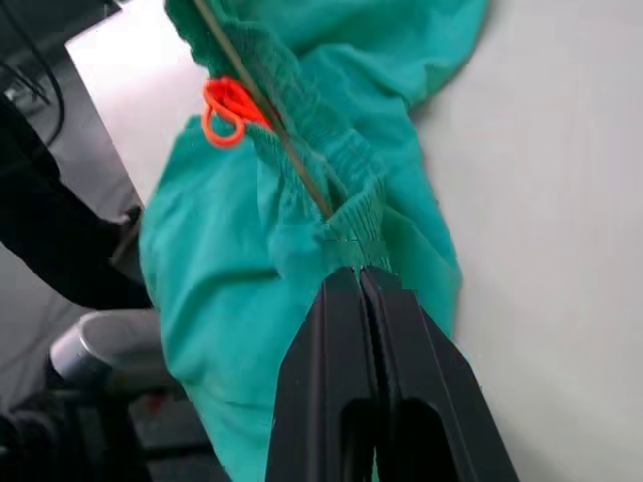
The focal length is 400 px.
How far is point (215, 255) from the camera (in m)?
0.20
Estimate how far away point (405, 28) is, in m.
0.30
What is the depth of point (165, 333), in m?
0.21
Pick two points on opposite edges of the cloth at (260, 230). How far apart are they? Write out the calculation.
True size ≈ 18.6 cm
Opposite edges: (143, 220), (453, 249)
Size in the image = √((453 − 143)² + (249 − 220)²) = 311 px
